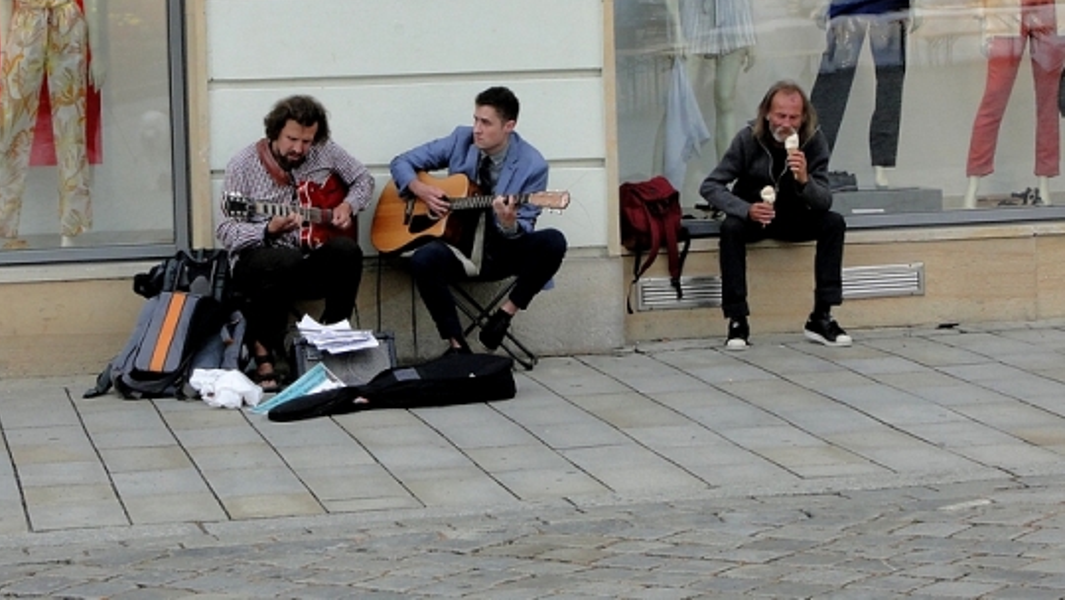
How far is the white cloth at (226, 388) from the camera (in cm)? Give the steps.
Opposite edges: (190, 387), (262, 390)
Physical size: about 29.8 cm
Apparent size = sqrt((262 - 190)^2 + (390 - 387)^2) = 72 px
Focal length: about 2130 px
Distance = focal length * physical size / apparent size = 2130 * 29.8 / 72 = 881.6 cm
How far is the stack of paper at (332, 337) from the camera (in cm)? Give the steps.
Opposite edges: (299, 332), (379, 341)
Physical size: about 33.9 cm
Apparent size = sqrt((379 - 299)^2 + (341 - 332)^2) = 81 px
Distance = focal length * physical size / apparent size = 2130 * 33.9 / 81 = 891.4 cm
